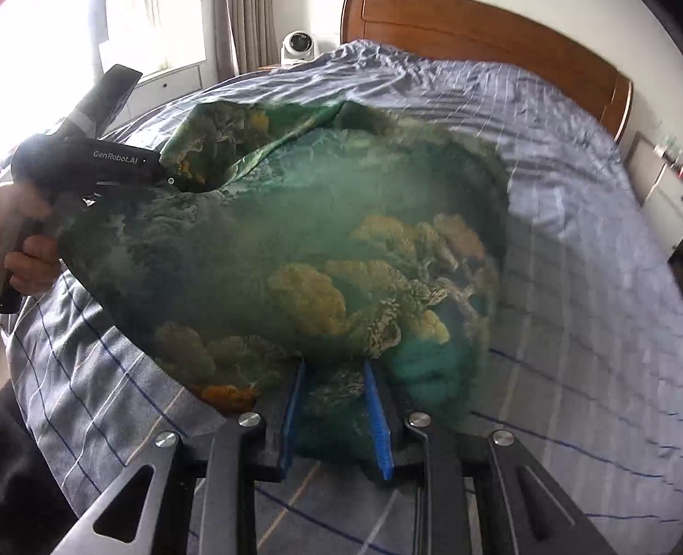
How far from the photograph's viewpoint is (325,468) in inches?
4.87

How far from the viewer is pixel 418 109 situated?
0.607 metres

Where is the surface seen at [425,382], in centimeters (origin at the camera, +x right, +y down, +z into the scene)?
(3.6, 4.5, 11.0)

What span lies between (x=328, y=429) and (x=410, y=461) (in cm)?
4.8

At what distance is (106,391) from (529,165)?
74.7 cm

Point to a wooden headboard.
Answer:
(475,26)

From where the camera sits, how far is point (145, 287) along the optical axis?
8.9 centimetres

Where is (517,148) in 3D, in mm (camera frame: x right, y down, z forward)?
(432, -322, 537)

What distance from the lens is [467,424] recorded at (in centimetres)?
13.9

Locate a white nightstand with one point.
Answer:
(671, 196)

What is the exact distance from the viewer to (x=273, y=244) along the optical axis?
0.110 meters

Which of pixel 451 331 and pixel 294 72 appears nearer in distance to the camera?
pixel 451 331

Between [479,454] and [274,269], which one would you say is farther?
[274,269]

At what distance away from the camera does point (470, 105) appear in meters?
0.776

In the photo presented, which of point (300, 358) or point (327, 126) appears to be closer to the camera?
point (300, 358)

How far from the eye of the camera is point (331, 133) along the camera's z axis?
176mm

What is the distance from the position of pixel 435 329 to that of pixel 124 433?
20.3 centimetres

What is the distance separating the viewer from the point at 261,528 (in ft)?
0.324

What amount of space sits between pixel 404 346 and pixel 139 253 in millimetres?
115
